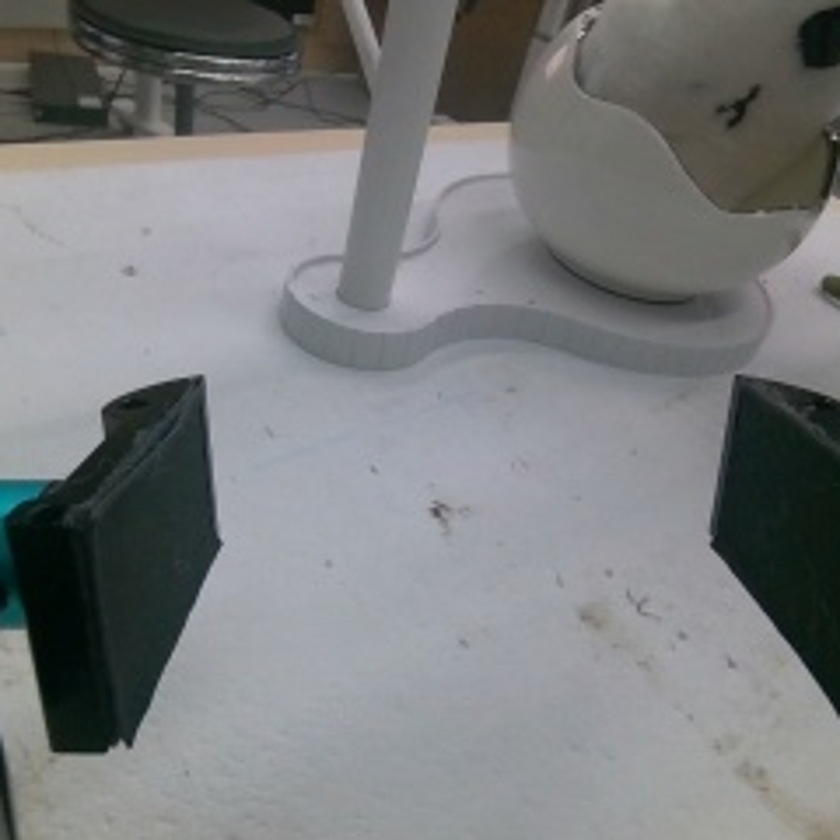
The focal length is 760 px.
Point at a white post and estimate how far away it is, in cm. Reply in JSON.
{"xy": [386, 176], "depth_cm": 25.3}
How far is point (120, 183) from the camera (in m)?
0.348
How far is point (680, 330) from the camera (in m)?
0.322
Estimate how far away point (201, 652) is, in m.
0.172
